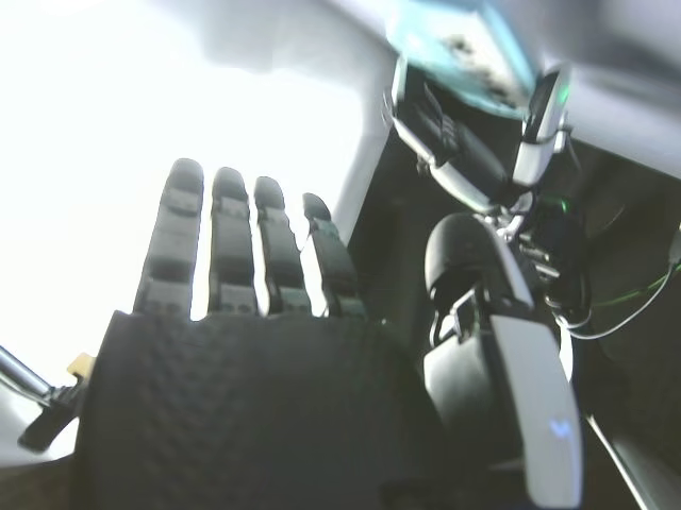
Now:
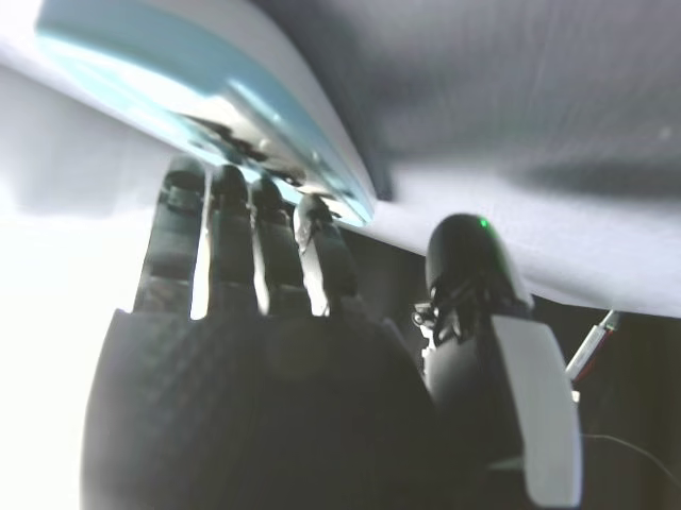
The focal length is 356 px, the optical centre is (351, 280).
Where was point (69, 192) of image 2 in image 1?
[242, 44]
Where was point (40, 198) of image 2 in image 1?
[221, 47]
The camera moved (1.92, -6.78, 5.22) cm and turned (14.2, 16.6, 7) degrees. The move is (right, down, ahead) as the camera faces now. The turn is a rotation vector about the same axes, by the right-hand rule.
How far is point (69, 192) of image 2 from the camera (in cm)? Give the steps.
In image 1: (242, 44)
Lens distortion: too large to triangulate
Depth ~ 40.2 cm
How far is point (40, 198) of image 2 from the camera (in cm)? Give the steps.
In image 1: (221, 47)
Lens distortion: too large to triangulate
Depth ~ 38.2 cm
